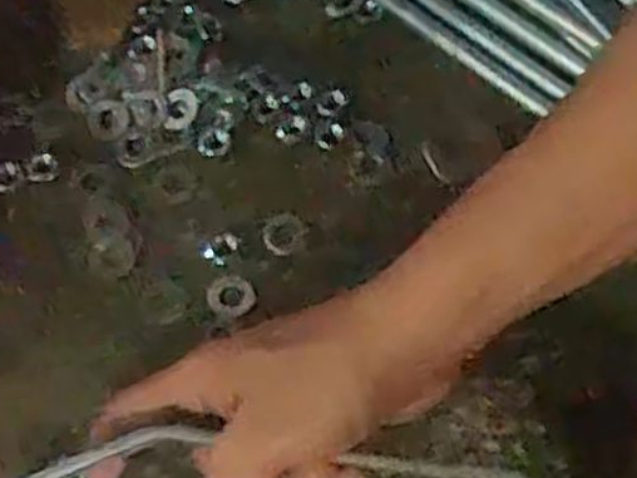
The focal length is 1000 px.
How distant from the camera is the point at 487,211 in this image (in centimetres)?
38.7

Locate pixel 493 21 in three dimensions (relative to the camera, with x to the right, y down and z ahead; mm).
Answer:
(106, -132, 605)

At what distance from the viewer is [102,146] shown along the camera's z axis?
0.575 meters

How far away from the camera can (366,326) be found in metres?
0.386

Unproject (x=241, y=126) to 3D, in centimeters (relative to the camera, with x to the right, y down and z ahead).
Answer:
(-4.5, -6.6, 57.8)

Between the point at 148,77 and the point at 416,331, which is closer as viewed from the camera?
the point at 416,331

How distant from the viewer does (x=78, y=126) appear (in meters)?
0.579

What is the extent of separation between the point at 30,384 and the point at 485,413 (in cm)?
23.6

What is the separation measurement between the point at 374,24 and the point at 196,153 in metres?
0.149

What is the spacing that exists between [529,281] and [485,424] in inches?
6.20

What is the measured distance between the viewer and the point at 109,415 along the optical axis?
16.68 inches

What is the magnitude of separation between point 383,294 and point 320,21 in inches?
11.42

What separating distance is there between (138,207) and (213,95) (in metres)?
0.085

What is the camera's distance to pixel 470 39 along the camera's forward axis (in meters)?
0.603

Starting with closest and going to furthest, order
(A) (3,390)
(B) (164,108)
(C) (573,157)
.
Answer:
(C) (573,157) < (A) (3,390) < (B) (164,108)

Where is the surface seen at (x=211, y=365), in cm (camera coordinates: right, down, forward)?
(-4.4, 5.2, 41.2)

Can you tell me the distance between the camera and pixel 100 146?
0.574 metres

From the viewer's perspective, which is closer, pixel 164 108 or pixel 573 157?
pixel 573 157

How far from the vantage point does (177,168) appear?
0.571m

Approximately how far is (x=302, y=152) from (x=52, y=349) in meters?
0.180

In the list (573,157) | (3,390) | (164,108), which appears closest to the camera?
(573,157)

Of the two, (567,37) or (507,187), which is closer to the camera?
(507,187)

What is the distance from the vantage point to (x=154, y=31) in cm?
60.7
